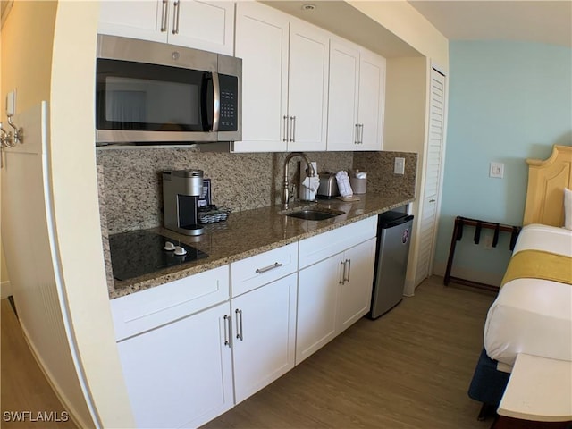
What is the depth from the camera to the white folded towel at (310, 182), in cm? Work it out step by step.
Opposite edges: (301, 183), (319, 183)
Actual size across the view ≈ 14.0 cm
Size in the image = 319 - 301 = 18 px
Focal length ≈ 380 px
Depth = focal length * actual size / size in the image = 380 * 14.0 / 18 = 295.6 cm
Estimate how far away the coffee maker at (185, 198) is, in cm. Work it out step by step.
Opposite edges: (182, 169), (182, 234)
Actual size across the view ≈ 33.0 cm
Size in the image = 234 - 169 = 65 px
Depth = focal length * actual size / size in the image = 380 * 33.0 / 65 = 192.9 cm
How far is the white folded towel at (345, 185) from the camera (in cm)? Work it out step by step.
Opposite edges: (340, 170), (347, 197)
Actual size across the view ≈ 23.1 cm
Size in the image = sqrt((347 - 340)^2 + (197 - 170)^2) = 28 px
Depth = focal length * actual size / size in the image = 380 * 23.1 / 28 = 313.5 cm
